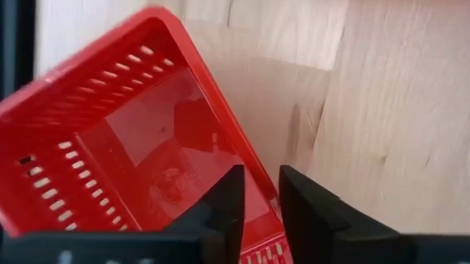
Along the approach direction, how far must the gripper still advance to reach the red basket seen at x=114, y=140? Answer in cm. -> 5.7 centimetres.
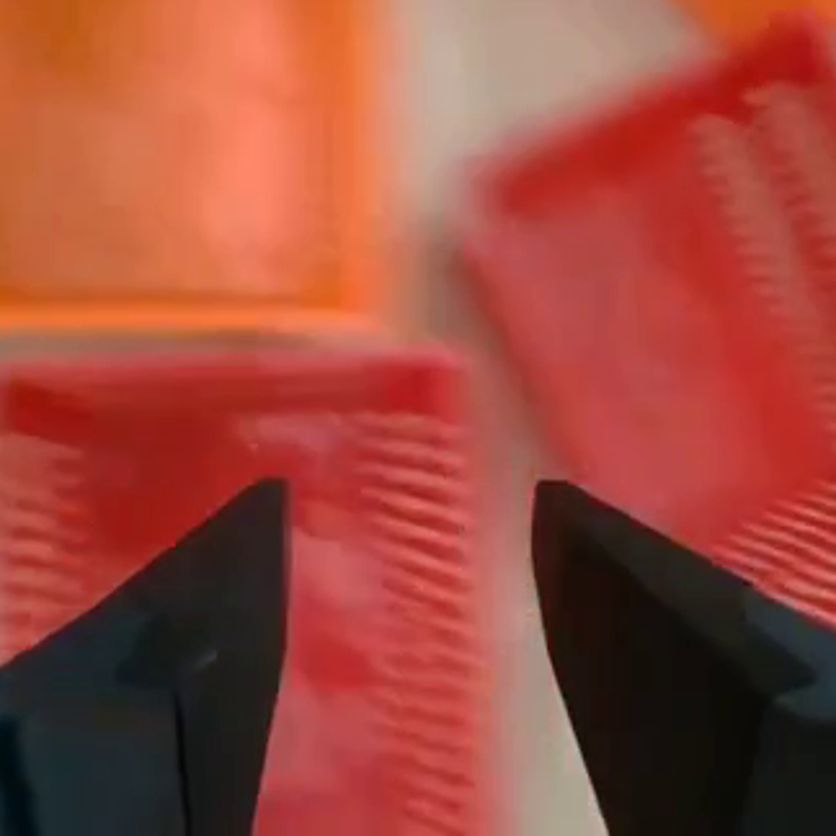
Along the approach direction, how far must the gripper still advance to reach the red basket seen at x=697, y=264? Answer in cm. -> 17.1 centimetres.
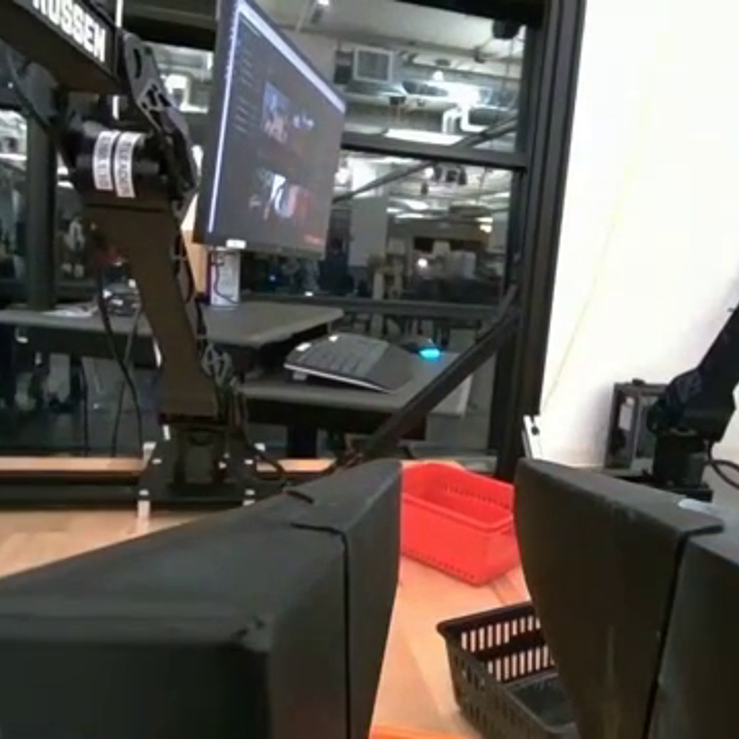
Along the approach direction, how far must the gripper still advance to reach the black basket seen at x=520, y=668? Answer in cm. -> 25.8 centimetres.
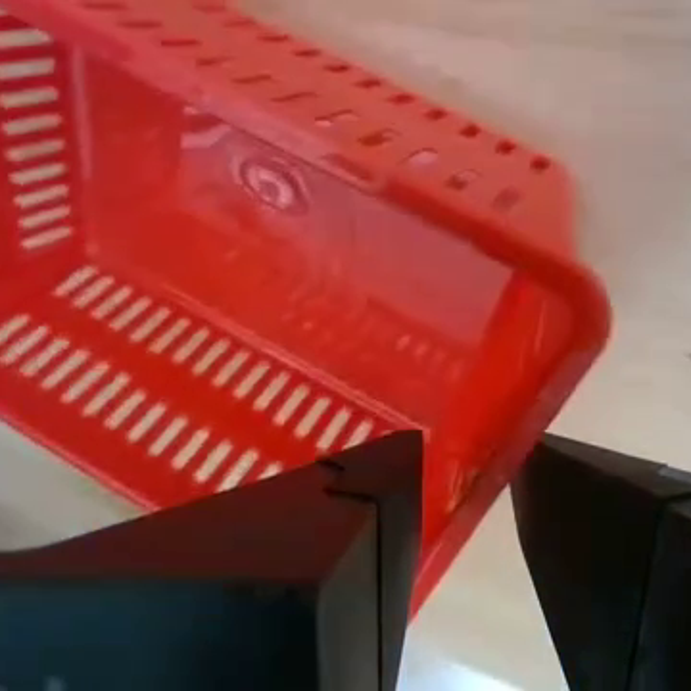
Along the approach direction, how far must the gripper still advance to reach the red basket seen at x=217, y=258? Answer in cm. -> 9.0 centimetres.
